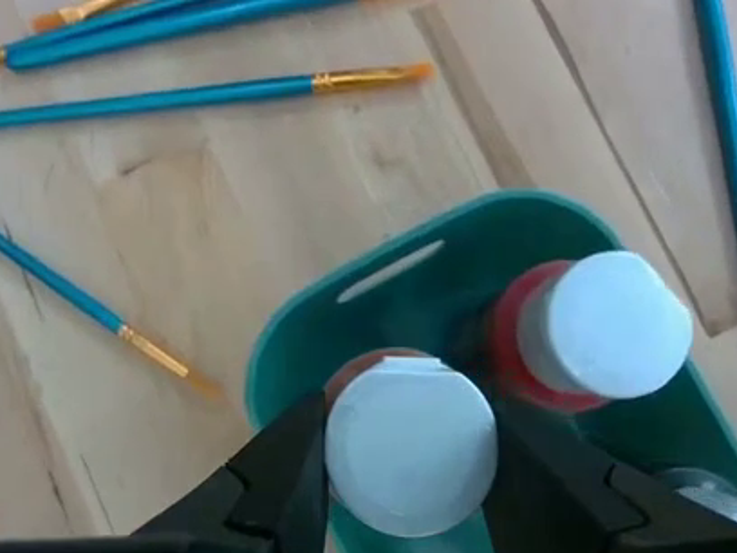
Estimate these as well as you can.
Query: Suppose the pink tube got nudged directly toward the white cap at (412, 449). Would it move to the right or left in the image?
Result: Left
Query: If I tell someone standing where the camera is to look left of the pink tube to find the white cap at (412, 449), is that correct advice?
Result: Yes
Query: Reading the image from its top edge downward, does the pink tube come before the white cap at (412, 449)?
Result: Yes
